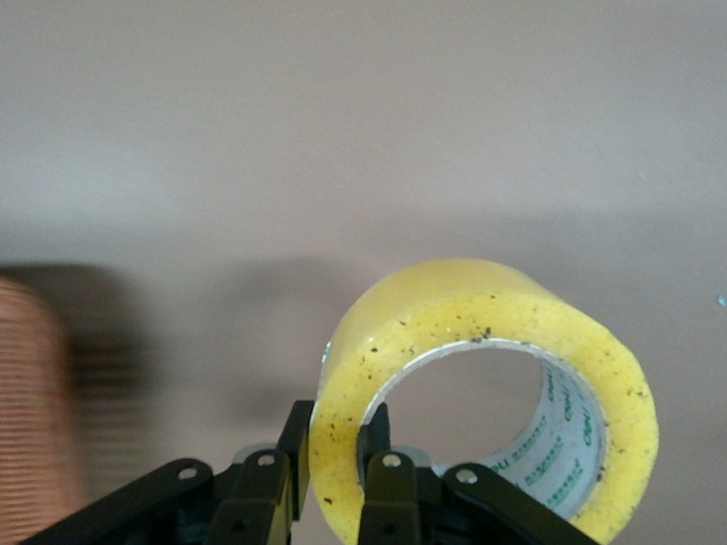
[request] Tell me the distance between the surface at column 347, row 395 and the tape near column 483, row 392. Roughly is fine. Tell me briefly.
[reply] roughly 22 cm
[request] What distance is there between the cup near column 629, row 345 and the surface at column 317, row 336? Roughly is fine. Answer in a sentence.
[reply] I don't see any cup in this image.
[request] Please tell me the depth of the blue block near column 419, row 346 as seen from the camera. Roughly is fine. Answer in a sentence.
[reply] I'd need a view that shows the blue block, and this one doesn't.
